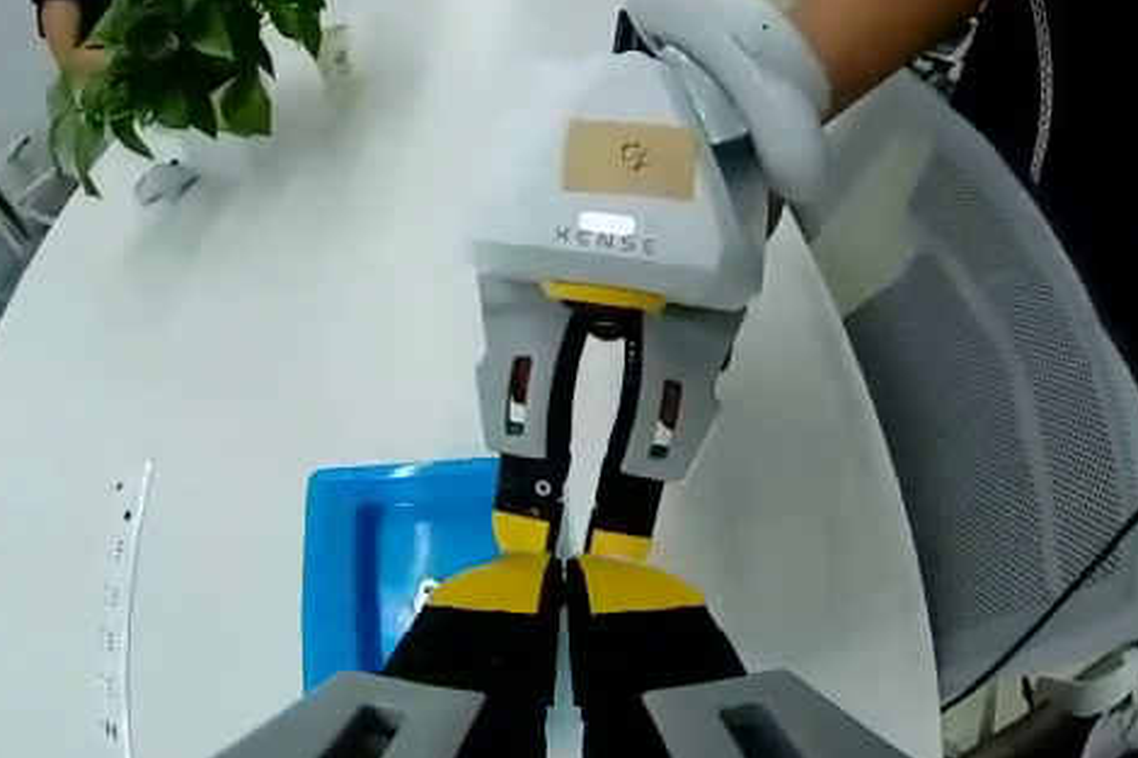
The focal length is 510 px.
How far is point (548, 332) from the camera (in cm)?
16.3
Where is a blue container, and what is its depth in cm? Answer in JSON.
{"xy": [391, 529], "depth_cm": 28.9}
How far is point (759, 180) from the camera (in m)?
0.11
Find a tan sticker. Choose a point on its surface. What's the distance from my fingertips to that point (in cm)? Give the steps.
Where the fingertips would meet: at (573, 564), depth ≈ 11.6 cm
Tan sticker: at (628, 158), depth ≈ 9.3 cm
Ahead = object depth − fingertip depth = 9.3 − 11.6 = -2.3 cm
Right of the fingertips ≈ 1.0 cm
Down from the fingertips ≈ -9.0 cm
Total distance = √(ahead² + right² + down²) = √((-2.3)² + 1.0² + (-9.0)²) = 9.3 cm
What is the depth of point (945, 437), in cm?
28.4
